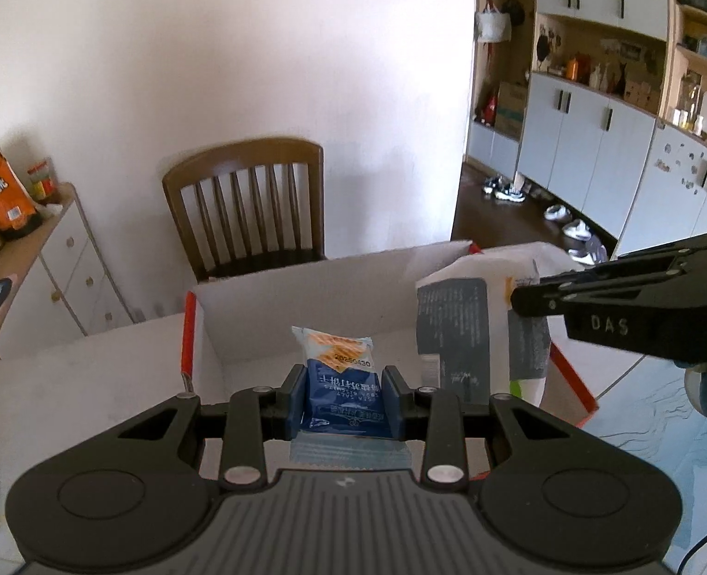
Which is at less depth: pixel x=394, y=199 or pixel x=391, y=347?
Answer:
pixel x=391, y=347
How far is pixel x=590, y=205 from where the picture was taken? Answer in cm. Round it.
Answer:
157 cm
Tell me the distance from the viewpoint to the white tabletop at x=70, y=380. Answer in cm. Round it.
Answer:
34 cm
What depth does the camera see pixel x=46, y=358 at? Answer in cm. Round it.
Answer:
37 cm
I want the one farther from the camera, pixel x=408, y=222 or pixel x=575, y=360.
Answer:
pixel x=408, y=222
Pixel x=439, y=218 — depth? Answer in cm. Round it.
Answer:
127 cm
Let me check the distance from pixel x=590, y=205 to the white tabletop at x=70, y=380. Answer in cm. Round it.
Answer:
211 cm
